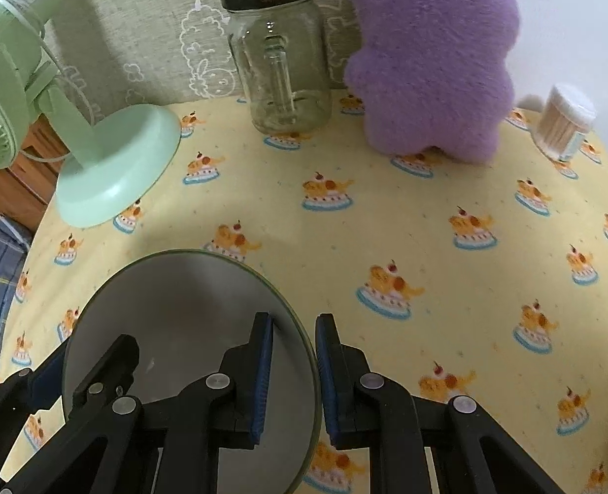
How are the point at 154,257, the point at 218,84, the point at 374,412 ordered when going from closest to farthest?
the point at 374,412 < the point at 154,257 < the point at 218,84

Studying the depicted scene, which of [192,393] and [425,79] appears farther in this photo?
[425,79]

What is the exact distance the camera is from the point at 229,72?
0.946 ft

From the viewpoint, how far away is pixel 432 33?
14.9 centimetres

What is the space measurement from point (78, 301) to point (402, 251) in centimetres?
26.6

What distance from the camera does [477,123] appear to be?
184mm

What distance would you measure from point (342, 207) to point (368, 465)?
0.175 m

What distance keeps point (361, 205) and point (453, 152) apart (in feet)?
0.306

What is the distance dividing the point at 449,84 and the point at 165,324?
0.748ft

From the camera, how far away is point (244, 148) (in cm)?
26.0

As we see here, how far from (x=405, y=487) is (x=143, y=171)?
29.5cm

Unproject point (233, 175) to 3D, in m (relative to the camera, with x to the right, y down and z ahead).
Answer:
(-0.059, -0.061, 0.247)

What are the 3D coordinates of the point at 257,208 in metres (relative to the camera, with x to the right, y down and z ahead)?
(-0.035, -0.029, 0.228)

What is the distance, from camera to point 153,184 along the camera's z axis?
0.841 ft

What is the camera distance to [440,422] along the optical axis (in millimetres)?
66

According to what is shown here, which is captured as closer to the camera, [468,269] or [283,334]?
[283,334]

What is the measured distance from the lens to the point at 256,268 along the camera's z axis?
20.6 cm

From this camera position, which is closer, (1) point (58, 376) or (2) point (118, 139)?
(1) point (58, 376)

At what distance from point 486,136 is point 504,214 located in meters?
0.063

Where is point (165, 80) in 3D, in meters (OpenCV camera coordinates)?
(-0.163, -0.199, 0.294)

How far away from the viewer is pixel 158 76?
28.8 cm

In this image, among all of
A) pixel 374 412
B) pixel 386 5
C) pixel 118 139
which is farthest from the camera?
pixel 118 139

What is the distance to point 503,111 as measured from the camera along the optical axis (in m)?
0.177
